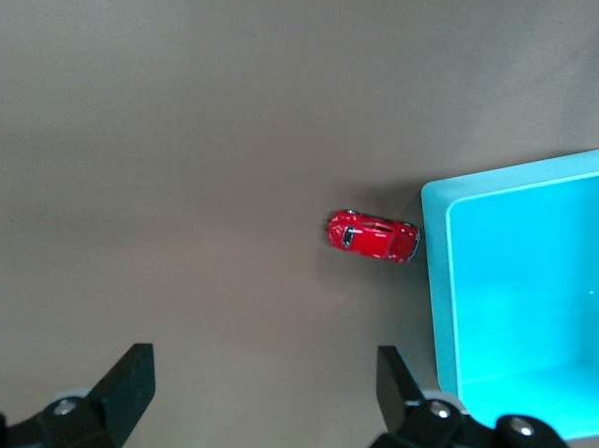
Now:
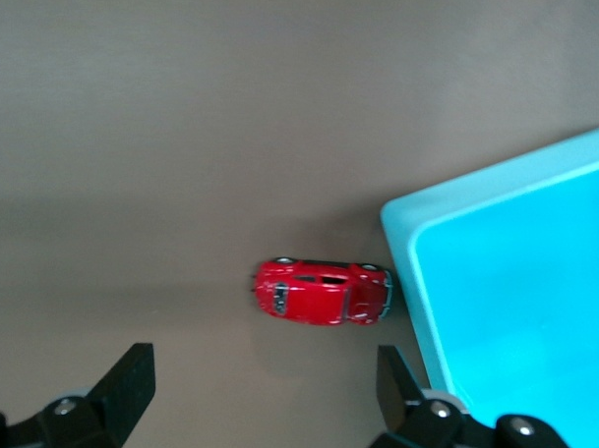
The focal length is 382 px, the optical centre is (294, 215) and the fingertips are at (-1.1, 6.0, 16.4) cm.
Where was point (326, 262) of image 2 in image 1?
[378, 217]
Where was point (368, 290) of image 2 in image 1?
[404, 239]
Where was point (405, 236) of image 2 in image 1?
[440, 206]
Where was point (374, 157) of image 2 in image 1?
[423, 150]
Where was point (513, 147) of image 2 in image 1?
[520, 157]
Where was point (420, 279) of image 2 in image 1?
[449, 237]
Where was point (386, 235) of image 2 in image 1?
[422, 205]
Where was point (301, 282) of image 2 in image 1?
[362, 228]
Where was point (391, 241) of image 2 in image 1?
[426, 209]
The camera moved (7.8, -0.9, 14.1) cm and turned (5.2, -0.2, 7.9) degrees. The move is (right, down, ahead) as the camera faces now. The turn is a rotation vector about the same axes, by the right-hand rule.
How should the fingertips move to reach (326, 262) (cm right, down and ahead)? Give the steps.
Match in image 1: (378, 217)
Lens distortion: small
With the camera's turn undone = (378, 217) rotated by (-5.2, 0.2, -7.9) degrees = (382, 240)
Shift in x = 382 − 326 = 56 px
Pixels from centre = 382 − 294 = 88 px
Depth = (focal length × move right − pixels from centre × move ahead) / shift = (382 × 7.8 − 88 × 14.1) / 56 = (2979.6 − 1240.8) / 56 = 1738.8 / 56 = 31.1 cm
Right of the camera = (x − centre x) × depth / focal length = (326 − 294) × 31.1 / 382 = 2.6 cm
Down from the camera = (y − centre y) × depth / focal length = (262 − 215) × 31.1 / 382 = 3.8 cm
From the fingertips = (right, down, depth) − fingertips = (2.6, 3.8, 31.1) − (-1.1, 6.0, 16.4) = (3.7, -2.2, 14.7) cm
If I closed now, would that point be between the fingertips? no
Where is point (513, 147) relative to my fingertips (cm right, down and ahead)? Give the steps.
Match in image 1: (520, 157)
Lens distortion: small, but the parallax is too slight for a reliable depth
Depth ≈ 30.1 cm
Right of the camera ≈ 17.5 cm
Down from the camera ≈ -5.4 cm
From the fingertips = (right, down, depth) − fingertips = (17.5, -5.4, 30.1) − (-1.1, 6.0, 16.4) = (18.6, -11.4, 13.7) cm
If I closed now, would that point be between the fingertips? no
